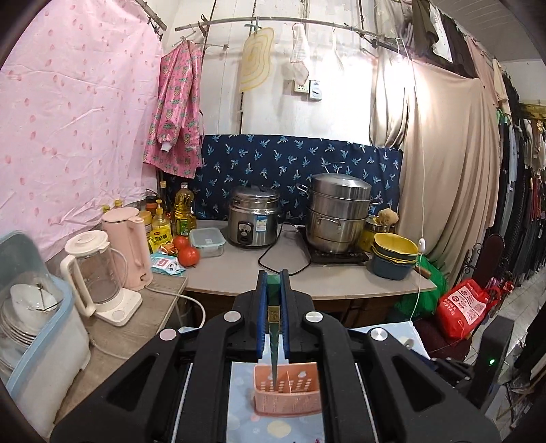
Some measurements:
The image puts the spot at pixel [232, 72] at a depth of 40.2 inches.
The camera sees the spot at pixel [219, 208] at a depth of 48.6 inches.
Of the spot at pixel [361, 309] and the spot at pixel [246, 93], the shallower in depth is the spot at pixel [361, 309].
